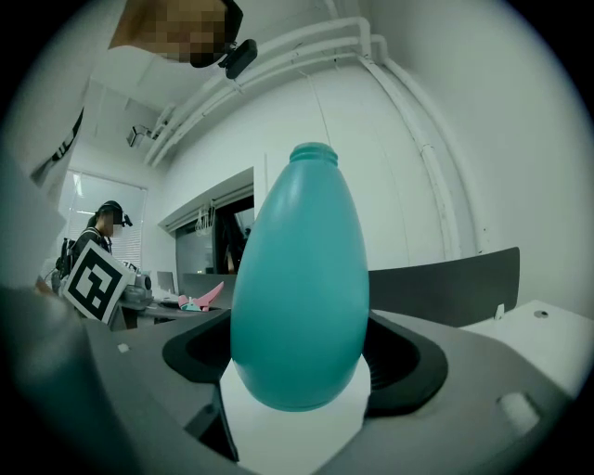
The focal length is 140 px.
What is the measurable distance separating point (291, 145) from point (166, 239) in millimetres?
2421

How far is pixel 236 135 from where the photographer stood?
3.621 ft

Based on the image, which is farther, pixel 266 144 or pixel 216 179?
pixel 216 179

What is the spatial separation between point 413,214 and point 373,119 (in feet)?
2.125

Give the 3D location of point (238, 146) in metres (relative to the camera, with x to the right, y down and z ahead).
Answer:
(-0.529, -0.814, 1.067)

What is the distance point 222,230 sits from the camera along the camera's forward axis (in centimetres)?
143.8

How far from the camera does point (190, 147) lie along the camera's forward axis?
1.509 metres

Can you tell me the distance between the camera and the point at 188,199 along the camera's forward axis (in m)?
1.304

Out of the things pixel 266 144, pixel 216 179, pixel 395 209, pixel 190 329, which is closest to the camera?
pixel 190 329

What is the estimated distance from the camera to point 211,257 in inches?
56.68

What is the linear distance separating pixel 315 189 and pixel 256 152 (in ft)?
3.776

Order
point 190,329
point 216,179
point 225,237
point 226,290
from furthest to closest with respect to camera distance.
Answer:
point 225,237 > point 216,179 > point 226,290 > point 190,329

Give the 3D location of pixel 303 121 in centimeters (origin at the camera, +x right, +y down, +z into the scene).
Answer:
(4.2, -84.5, 84.6)

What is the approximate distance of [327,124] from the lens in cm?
77.5

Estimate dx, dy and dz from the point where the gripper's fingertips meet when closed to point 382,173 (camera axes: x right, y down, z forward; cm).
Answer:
(46.1, -38.8, 53.1)

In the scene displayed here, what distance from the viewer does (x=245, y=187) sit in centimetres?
116.7

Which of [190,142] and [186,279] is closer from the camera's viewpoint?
[186,279]

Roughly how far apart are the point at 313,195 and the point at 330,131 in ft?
3.235

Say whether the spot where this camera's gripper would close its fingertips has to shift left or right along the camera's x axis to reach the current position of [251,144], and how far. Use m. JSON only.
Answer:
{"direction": "left", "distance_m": 0.366}

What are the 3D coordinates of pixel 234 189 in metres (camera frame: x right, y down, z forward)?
(-0.583, -0.439, 1.196)

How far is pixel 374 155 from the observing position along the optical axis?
65.8 cm

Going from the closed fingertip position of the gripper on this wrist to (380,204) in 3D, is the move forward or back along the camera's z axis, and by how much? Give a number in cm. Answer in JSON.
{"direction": "forward", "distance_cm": 53.1}

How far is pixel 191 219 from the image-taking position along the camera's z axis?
151.5 cm

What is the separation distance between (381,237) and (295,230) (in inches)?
27.66

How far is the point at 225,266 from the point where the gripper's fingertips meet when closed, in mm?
1546

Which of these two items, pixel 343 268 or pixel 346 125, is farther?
pixel 346 125

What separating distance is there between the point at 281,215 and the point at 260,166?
40.12 inches
